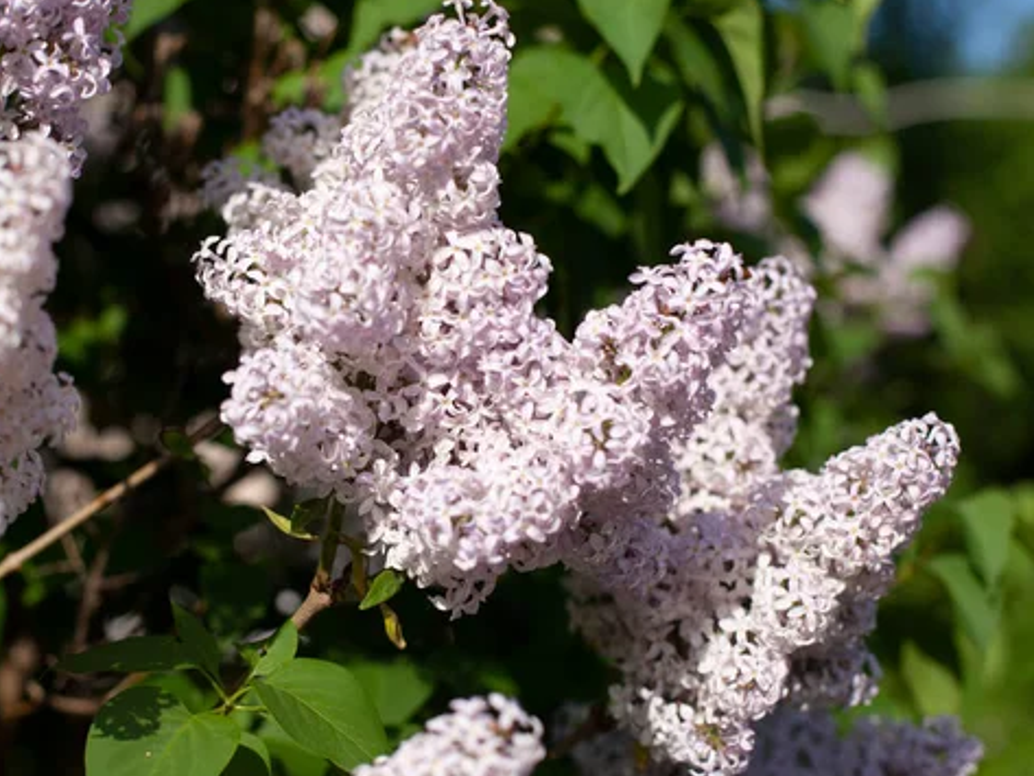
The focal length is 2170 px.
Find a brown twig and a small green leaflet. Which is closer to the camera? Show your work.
Brown twig: pixel (33, 551), depth ≈ 65.7 cm
Small green leaflet: pixel (132, 656), depth ≈ 56.9 cm
Depths: 56.9 < 65.7
Closer: small green leaflet
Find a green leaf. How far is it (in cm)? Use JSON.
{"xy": [591, 108], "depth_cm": 70.4}
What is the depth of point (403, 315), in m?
0.545
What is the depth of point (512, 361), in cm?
55.0
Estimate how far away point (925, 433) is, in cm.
59.1
